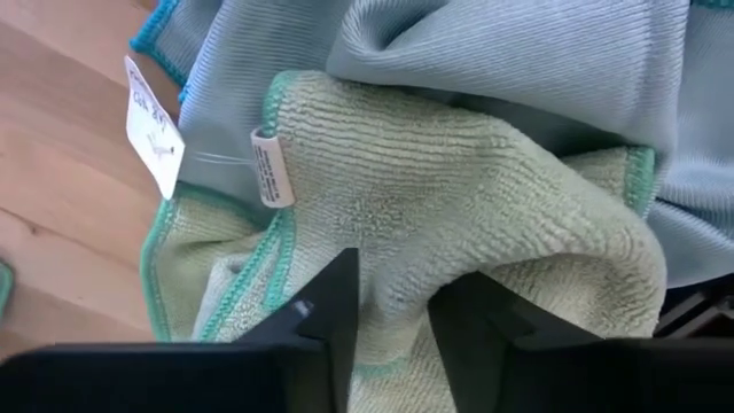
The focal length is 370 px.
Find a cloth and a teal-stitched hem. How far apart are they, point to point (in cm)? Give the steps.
Cloth: at (429, 188), depth ≈ 9.4 cm
Teal-stitched hem: at (143, 46), depth ≈ 13.6 cm
Difference in the image plane ≈ 11.2 cm
Depth difference = 13.6 - 9.4 = 4.2 cm
Distance = √(difference in the image plane² + depth difference²) = √(11.2² + 4.2²) = 12.0 cm
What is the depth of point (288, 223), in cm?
11.8
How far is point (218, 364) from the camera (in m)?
0.033
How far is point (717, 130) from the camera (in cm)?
11.6
